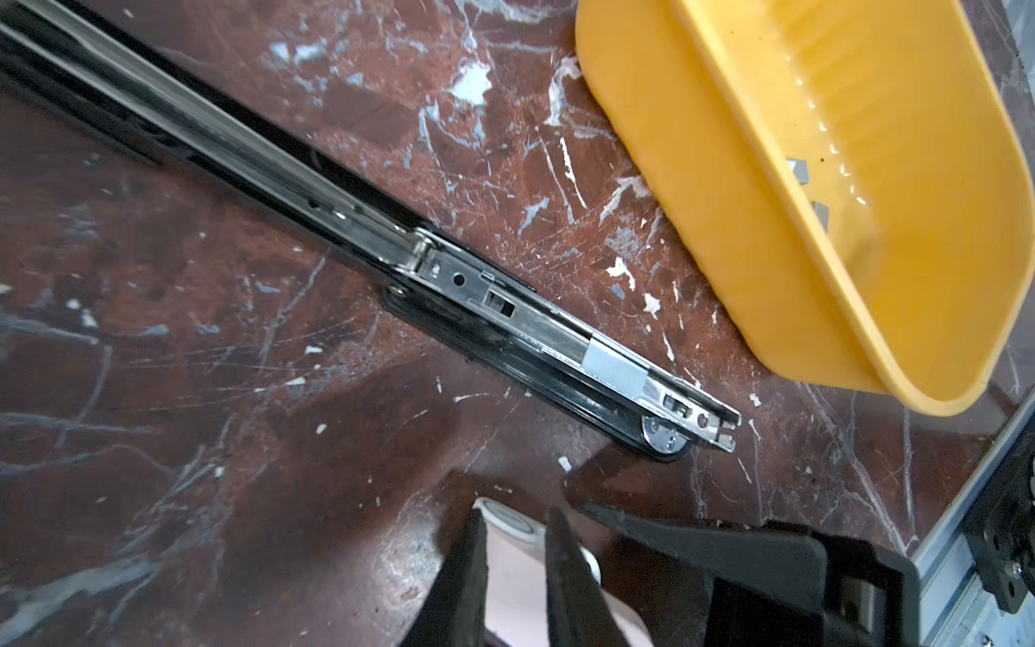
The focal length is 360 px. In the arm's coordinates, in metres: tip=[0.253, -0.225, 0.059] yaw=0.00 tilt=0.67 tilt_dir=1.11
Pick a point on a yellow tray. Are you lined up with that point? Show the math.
Yellow tray: at (731, 86)
Spot straight below the gripper: (467, 477)
Gap right in the picture: about 0.066 m
Gap up in the picture: about 0.122 m
Picture right, in the arm's axes = (cos(yaw), sin(yaw)) = (cos(0.00), sin(0.00)) = (1.000, 0.000)
Picture up, in the arm's axes = (-sin(yaw), cos(yaw)) = (0.000, 1.000)
Move = gap right * picture right + gap up * picture up = 0.066 * (1.000, 0.000) + 0.122 * (0.000, 1.000) = (0.066, 0.122) m
New position = tip + move = (0.253, -0.225) + (0.066, 0.122) = (0.319, -0.103) m
Distance to move = sqrt(0.066^2 + 0.122^2) = 0.139 m
Lined up (within 0.02 m)? 0.139 >= 0.02, so no
